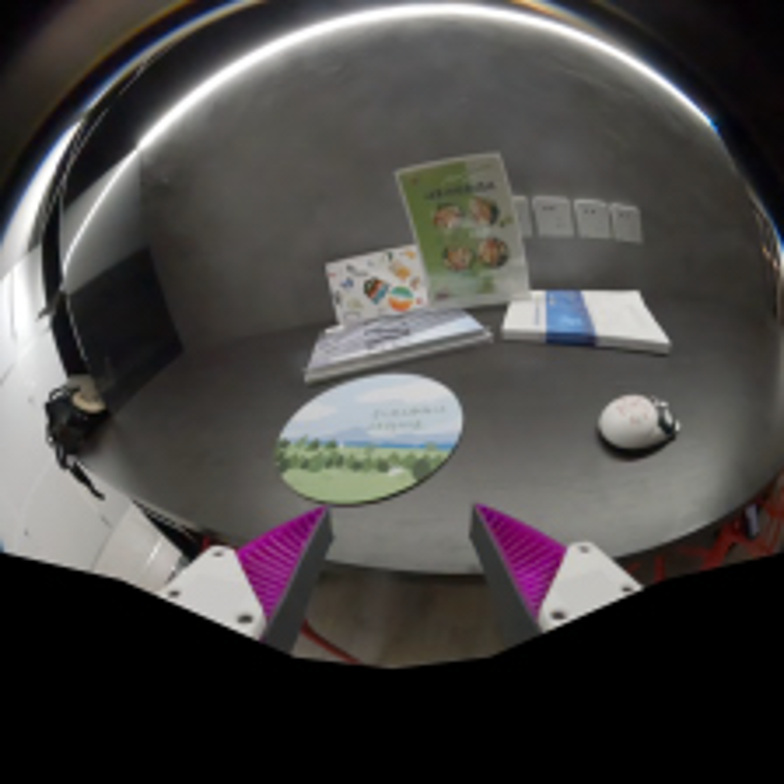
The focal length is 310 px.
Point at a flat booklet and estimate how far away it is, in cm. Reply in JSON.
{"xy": [393, 344], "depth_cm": 50.7}
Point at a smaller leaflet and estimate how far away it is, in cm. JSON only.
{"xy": [379, 285], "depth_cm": 65.6}
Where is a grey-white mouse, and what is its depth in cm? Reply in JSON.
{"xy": [635, 421], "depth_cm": 20.7}
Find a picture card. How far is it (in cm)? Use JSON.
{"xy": [456, 211], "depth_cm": 50.7}
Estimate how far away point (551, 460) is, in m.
0.244
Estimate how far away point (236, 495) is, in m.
0.287
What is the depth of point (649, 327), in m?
0.366
